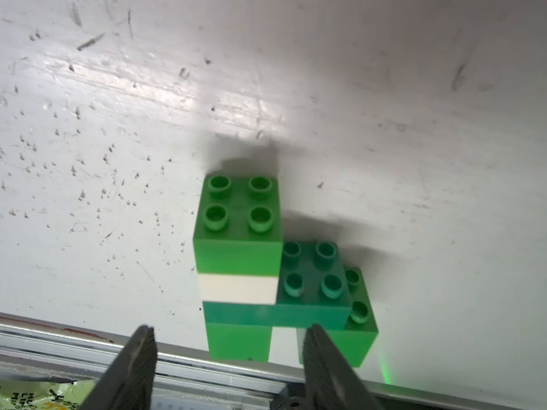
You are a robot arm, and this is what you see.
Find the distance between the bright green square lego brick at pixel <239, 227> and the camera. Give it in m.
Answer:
about 0.110 meters
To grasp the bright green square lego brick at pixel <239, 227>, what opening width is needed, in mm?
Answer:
about 31 millimeters
